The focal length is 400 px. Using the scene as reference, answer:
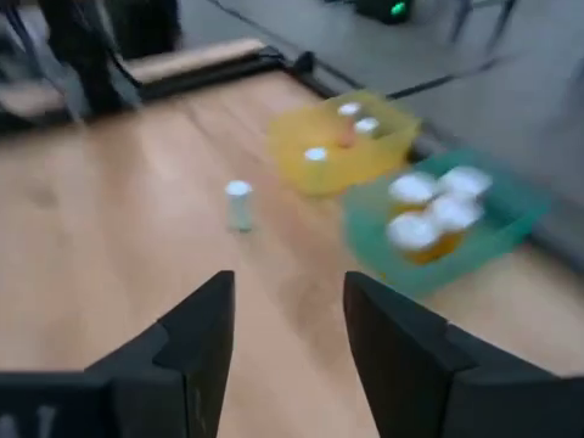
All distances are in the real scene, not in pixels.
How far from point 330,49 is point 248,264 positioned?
8.720 feet

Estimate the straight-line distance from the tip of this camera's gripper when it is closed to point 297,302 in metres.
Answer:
0.323

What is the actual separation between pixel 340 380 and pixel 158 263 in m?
0.239

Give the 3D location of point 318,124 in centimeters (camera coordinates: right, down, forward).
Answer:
(3.8, -14.3, 60.4)

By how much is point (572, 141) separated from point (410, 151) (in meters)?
2.013

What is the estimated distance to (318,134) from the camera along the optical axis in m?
0.613

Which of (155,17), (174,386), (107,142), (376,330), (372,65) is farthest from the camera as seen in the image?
(372,65)

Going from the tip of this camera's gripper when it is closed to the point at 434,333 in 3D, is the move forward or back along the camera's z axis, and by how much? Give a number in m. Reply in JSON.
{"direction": "back", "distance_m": 0.040}

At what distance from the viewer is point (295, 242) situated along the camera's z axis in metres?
0.485

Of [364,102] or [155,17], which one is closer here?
[364,102]

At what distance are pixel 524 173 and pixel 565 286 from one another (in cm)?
172.9

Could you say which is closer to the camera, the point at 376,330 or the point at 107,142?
the point at 376,330

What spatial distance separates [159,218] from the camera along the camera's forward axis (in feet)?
1.666

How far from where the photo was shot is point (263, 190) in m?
0.552

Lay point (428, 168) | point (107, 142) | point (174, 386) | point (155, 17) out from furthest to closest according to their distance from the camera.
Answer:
point (155, 17)
point (107, 142)
point (428, 168)
point (174, 386)

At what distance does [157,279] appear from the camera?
1.436 feet

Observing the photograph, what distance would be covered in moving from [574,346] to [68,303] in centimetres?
51.5

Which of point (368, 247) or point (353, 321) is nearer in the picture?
point (353, 321)

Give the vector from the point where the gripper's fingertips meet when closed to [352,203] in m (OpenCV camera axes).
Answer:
(0.067, -0.036, 0.347)

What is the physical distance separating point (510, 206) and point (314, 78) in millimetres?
438

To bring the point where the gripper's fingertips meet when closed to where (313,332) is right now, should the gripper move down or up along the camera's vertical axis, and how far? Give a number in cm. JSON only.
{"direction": "down", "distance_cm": 9.6}

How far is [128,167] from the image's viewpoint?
1.910 ft

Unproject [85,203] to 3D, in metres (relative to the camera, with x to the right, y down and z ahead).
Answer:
(-0.286, -0.021, 0.522)

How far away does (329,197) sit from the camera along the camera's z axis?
54.6cm

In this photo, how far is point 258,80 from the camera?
2.601 feet

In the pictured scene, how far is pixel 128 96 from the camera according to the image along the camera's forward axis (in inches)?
27.57

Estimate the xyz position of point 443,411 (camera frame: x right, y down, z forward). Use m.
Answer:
(0.023, 0.029, 0.061)
